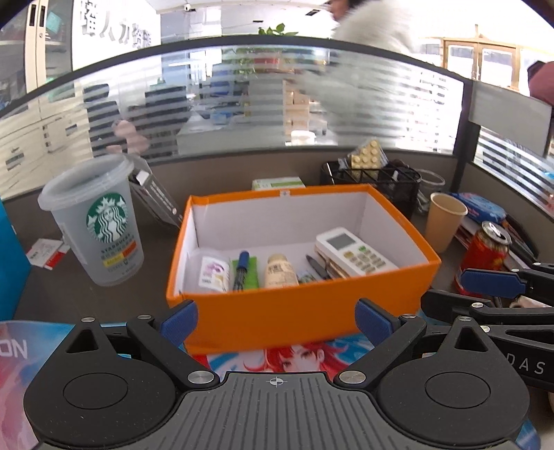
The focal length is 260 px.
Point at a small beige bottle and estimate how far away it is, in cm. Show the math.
Position in the image: (280, 271)
Opposite edges: (265, 271), (293, 269)
Size in pixels = √((293 - 265)² + (271 - 269)²) = 28 px
Actual size ≈ 3.8 cm
Depth = focal length × actual size / size in pixels = 260 × 3.8 / 28 = 35.3 cm
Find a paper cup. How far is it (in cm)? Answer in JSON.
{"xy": [444, 221], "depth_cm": 38.4}
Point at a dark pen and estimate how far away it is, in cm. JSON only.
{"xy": [316, 266], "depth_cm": 38.4}
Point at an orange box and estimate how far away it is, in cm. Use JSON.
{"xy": [304, 311], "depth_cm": 23.8}
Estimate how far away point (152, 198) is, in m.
0.369
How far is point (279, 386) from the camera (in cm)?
5.6
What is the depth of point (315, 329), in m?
0.258
